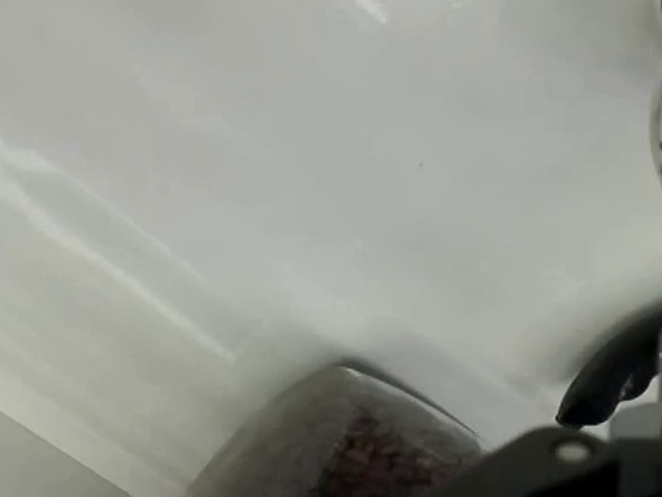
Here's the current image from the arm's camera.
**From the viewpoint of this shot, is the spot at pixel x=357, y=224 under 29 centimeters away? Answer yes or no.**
no

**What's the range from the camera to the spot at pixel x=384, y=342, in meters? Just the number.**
0.449

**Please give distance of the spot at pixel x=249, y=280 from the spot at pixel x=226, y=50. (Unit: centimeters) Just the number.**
10.8

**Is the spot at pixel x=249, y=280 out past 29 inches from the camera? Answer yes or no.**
no

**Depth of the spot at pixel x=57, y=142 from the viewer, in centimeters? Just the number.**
43.0

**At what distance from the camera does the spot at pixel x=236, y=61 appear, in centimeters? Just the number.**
39.0

